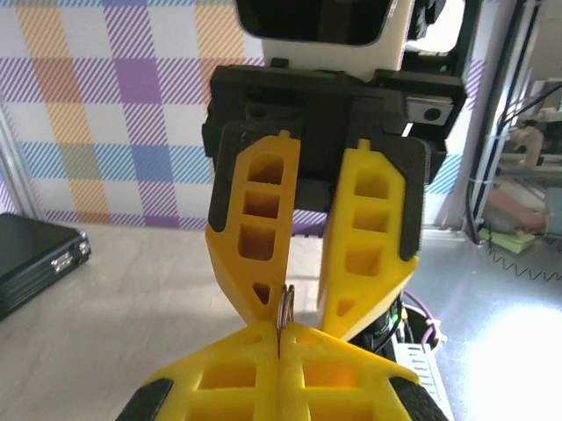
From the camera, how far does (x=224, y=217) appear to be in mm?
104

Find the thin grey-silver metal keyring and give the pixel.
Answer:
[283, 313]

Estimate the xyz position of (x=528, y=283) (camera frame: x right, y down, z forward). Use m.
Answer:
(0.428, 0.122, 0.579)

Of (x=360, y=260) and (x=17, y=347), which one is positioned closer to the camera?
(x=360, y=260)

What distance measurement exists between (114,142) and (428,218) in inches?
28.10

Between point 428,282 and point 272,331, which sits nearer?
point 272,331

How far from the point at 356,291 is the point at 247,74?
8.2 cm

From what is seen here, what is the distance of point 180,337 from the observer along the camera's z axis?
19.09 inches

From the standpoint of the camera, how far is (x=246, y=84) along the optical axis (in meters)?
0.122

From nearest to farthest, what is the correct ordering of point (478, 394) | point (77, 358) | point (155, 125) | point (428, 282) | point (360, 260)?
point (360, 260) → point (478, 394) → point (77, 358) → point (428, 282) → point (155, 125)

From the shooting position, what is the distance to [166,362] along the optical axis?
447mm

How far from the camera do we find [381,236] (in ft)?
0.333

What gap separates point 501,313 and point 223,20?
0.680 metres

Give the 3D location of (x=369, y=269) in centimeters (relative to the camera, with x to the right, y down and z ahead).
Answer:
(2.9, 1.8, 10.8)

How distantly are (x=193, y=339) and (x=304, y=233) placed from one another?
0.389 meters

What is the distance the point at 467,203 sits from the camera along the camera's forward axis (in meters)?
0.707

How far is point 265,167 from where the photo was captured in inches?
4.46

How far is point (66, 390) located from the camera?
411mm
